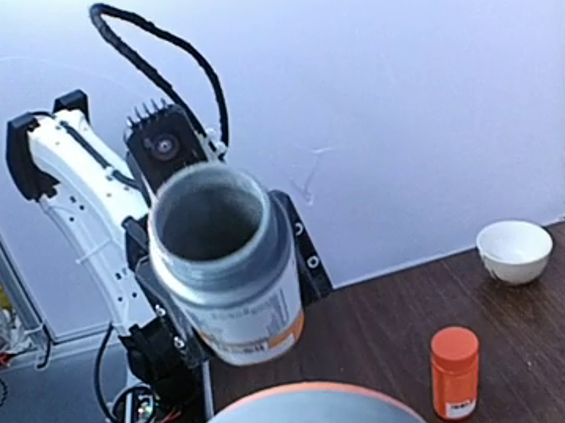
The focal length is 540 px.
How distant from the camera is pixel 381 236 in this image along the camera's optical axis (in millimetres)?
894

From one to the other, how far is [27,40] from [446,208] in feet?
2.35

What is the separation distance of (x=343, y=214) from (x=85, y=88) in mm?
446

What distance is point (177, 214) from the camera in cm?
17.6

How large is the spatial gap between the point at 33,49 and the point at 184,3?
0.721 feet

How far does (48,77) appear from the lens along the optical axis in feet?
2.26

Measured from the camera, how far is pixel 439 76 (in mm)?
793

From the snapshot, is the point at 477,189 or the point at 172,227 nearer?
the point at 172,227

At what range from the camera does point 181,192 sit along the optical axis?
176mm

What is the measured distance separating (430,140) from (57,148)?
1.885 ft

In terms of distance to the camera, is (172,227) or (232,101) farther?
(232,101)

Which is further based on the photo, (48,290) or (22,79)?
(48,290)

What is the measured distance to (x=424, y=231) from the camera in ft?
2.97

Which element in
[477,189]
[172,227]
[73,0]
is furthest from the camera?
[477,189]

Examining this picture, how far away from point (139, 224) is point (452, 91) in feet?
1.87

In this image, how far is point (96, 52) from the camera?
690 millimetres

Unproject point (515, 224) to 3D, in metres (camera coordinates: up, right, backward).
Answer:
(-0.016, 0.369, -0.794)

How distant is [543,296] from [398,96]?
14.74 inches

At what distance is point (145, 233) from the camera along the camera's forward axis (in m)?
0.43

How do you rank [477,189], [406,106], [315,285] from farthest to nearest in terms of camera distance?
[477,189]
[406,106]
[315,285]

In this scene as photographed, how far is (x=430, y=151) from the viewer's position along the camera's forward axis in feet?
2.77

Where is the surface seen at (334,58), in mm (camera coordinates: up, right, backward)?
(222, 74, -754)

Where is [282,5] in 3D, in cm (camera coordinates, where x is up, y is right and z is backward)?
(28.7, -0.2, -70.8)
